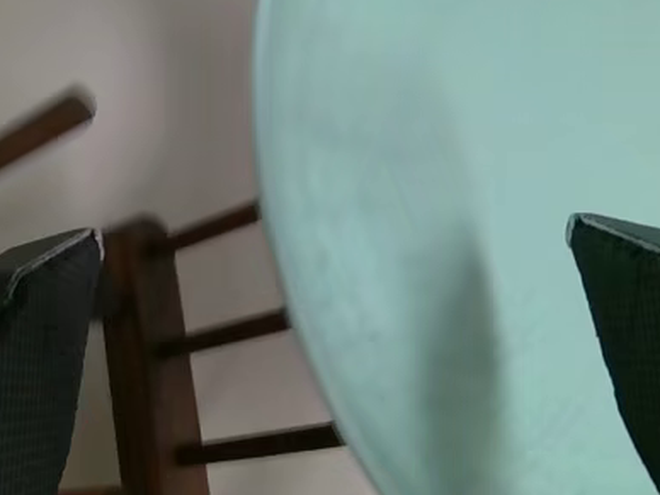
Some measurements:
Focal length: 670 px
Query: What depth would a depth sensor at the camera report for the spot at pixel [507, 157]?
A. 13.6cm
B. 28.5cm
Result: A
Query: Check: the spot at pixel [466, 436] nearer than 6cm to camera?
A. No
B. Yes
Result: A
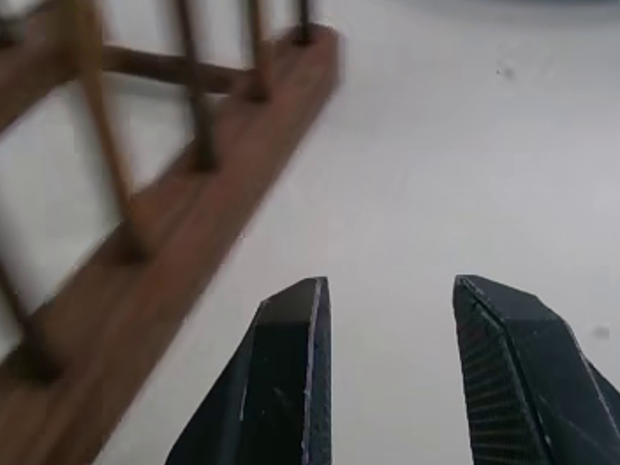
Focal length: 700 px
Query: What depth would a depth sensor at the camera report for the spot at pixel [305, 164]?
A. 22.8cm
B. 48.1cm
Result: A
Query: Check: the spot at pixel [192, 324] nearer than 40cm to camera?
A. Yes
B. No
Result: A
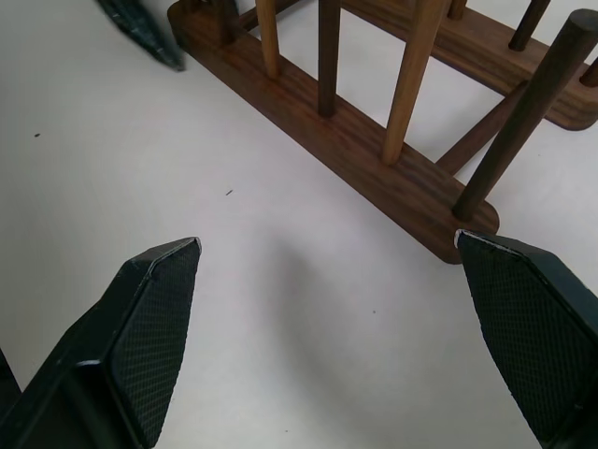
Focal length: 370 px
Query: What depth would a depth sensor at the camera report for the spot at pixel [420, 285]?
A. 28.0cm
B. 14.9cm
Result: B
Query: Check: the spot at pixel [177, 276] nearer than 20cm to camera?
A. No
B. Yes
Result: B
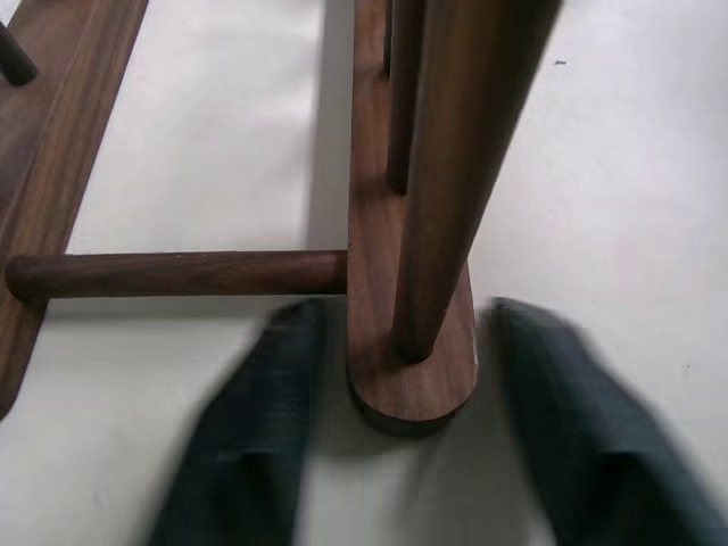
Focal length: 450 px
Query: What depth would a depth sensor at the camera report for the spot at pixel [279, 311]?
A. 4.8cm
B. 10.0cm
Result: B
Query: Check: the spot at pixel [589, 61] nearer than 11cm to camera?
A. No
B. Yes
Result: A
